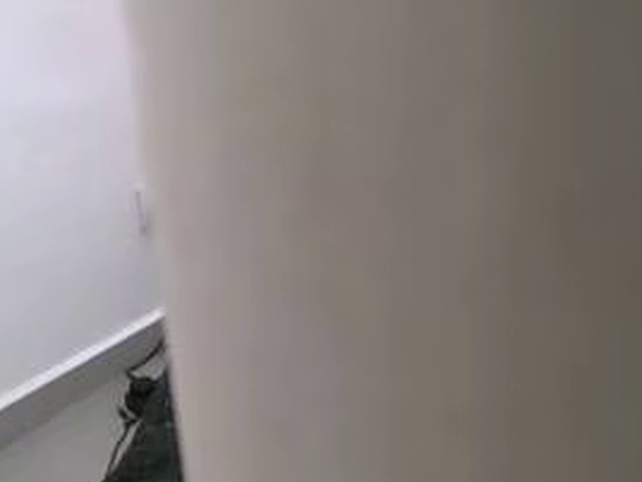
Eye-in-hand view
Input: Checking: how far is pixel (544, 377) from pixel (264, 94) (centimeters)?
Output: 2.1
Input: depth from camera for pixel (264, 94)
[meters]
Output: 0.051
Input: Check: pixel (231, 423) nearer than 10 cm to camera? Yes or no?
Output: Yes.
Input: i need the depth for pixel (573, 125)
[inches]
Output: 1.8
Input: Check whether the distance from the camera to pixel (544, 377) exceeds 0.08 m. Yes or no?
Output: No.
